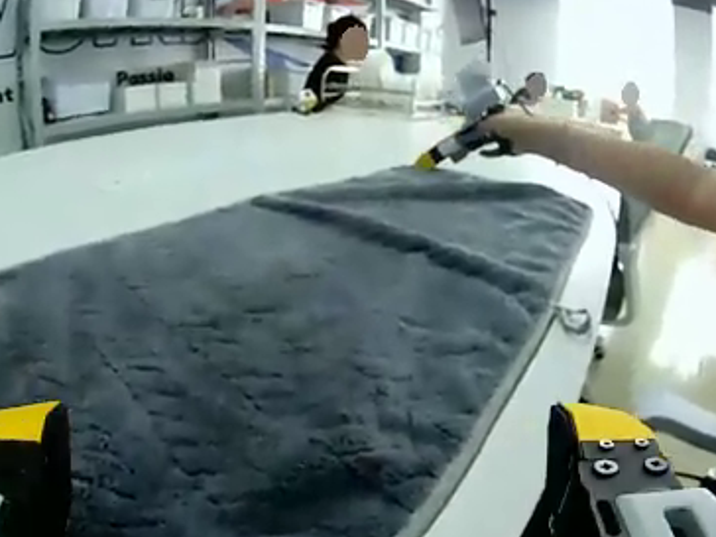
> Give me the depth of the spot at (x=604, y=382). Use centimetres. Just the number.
138.7
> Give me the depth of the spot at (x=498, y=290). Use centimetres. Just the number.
29.7
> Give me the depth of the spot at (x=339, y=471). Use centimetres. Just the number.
14.9
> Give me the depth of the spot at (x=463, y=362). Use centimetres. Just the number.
22.0
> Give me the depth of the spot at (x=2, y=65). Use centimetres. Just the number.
155.3
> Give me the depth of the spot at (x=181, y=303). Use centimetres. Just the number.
24.9
